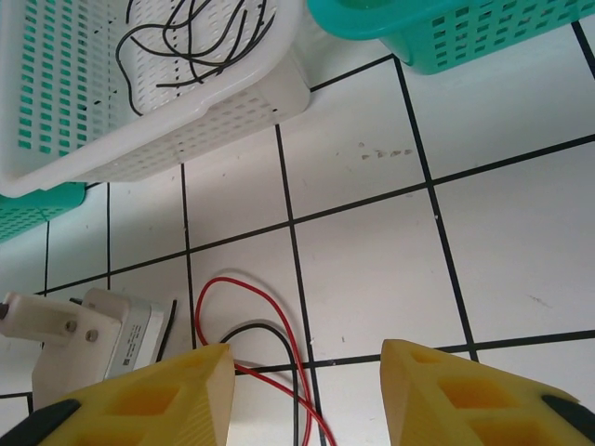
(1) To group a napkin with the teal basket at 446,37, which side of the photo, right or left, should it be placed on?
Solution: Right.
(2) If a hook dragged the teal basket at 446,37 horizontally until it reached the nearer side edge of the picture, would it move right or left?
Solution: Right.
